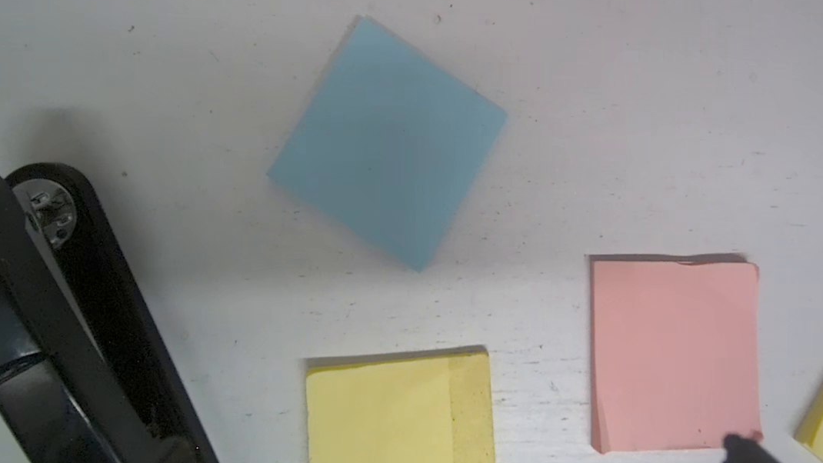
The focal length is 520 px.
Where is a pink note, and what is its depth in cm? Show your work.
Location: (675, 388)
Edge pixels: (593, 355), (756, 353)
Apparent size = √((756 - 593)² + (355 - 353)²) = 163 px
Physical size ≈ 7.6 cm
Depth = focal length × physical size / apparent size = 520 × 7.6 / 163 = 24.2 cm
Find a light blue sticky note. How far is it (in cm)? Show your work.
Location: (383, 154)
Edge pixels: (345, 224), (437, 66)
Apparent size = √((437 - 345)² + (224 - 66)²) = 183 px
Physical size ≈ 7.7 cm
Depth = focal length × physical size / apparent size = 520 × 7.7 / 183 = 21.9 cm
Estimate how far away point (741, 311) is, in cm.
23.8
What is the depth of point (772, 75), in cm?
25.1
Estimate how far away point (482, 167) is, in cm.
23.3
